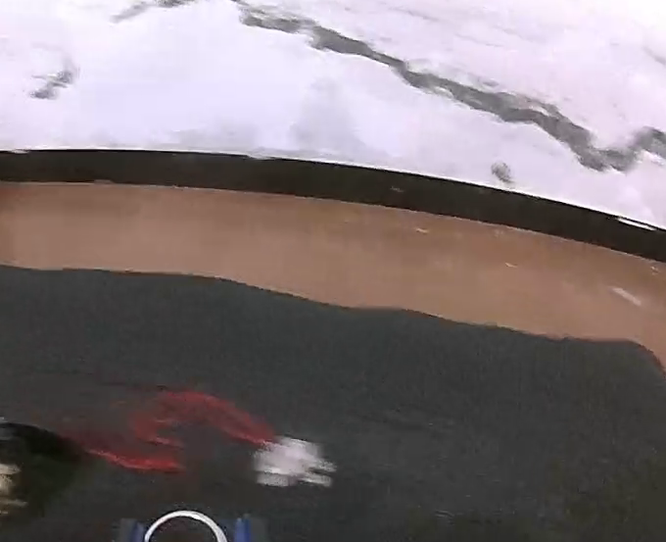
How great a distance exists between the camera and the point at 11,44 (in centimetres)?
141.9

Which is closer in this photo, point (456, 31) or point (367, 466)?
point (367, 466)

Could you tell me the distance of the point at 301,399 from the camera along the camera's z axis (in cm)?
38.4

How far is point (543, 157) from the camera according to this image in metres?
1.577

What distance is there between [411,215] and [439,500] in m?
1.362

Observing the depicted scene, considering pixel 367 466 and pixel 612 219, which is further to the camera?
pixel 612 219

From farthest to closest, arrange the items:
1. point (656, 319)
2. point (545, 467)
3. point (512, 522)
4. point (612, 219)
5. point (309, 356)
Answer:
1. point (612, 219)
2. point (656, 319)
3. point (309, 356)
4. point (545, 467)
5. point (512, 522)

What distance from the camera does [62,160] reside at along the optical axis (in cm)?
160.5

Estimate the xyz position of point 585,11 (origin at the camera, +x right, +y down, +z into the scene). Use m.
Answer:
(0.680, -0.688, 1.361)

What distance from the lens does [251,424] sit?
35.9cm

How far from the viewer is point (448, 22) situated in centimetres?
141.2

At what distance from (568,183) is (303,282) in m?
0.849

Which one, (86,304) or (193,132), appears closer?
(86,304)

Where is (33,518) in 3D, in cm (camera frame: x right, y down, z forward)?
(-16.1, 13.3, 27.6)

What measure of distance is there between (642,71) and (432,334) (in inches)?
54.53

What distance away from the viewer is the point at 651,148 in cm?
153.3

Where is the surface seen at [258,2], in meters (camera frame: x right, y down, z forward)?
(-0.150, -0.680, 1.399)

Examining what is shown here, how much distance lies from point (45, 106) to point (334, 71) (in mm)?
802

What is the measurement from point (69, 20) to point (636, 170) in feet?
5.226

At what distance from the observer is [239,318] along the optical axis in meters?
0.449

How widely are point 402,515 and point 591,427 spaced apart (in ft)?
0.573

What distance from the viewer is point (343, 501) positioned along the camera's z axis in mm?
321

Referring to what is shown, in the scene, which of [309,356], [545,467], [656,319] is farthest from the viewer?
[656,319]
